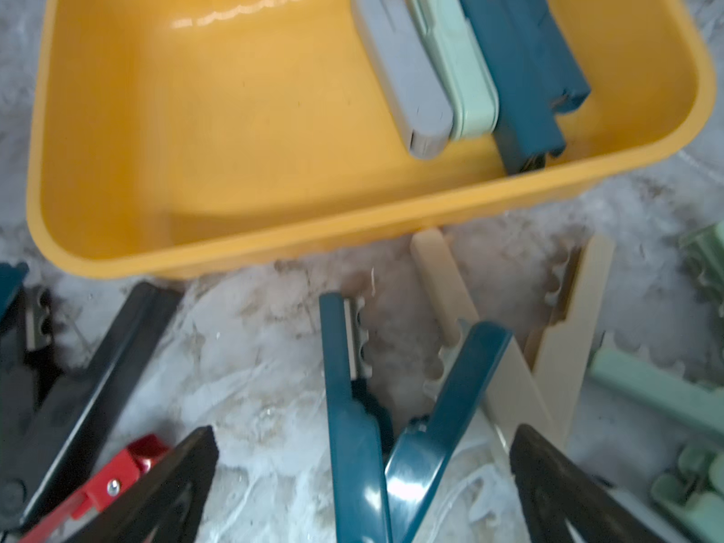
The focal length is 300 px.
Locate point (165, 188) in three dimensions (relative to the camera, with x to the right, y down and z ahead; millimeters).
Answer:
(-149, -59, 232)

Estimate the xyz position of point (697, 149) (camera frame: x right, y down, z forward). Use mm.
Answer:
(235, -80, 210)

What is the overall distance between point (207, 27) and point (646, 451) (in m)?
0.424

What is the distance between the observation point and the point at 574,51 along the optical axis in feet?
0.704

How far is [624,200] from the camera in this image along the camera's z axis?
0.206 m

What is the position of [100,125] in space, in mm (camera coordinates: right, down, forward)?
(-174, -90, 203)

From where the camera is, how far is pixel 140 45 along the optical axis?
247 mm

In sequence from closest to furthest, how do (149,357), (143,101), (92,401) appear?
1. (92,401)
2. (149,357)
3. (143,101)

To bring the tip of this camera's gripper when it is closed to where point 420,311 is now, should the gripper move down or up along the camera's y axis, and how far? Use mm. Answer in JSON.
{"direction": "up", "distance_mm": 26}

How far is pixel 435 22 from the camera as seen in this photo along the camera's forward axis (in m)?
0.210

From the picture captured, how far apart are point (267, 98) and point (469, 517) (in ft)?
0.992

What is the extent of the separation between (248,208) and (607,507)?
0.229m

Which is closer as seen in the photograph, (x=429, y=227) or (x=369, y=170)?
(x=429, y=227)

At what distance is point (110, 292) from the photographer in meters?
0.223

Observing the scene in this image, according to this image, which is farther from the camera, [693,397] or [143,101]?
[143,101]

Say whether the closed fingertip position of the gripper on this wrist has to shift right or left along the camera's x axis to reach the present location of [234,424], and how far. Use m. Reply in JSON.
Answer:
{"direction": "left", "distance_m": 0.083}

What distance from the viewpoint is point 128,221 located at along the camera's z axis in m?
0.211

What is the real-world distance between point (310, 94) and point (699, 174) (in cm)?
28.4

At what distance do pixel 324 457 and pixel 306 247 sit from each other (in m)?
0.120

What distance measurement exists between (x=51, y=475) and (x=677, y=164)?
1.424 ft

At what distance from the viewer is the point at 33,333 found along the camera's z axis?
0.204 m

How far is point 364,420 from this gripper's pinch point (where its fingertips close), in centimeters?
6.7

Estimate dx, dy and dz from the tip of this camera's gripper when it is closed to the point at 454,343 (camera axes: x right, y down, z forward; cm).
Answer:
(5.1, -1.2, 7.6)

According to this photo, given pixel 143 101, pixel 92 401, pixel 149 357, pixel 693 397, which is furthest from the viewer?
pixel 143 101

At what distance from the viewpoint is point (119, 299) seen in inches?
8.71

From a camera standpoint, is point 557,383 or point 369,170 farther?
point 369,170

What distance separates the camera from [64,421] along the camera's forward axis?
17.8 cm
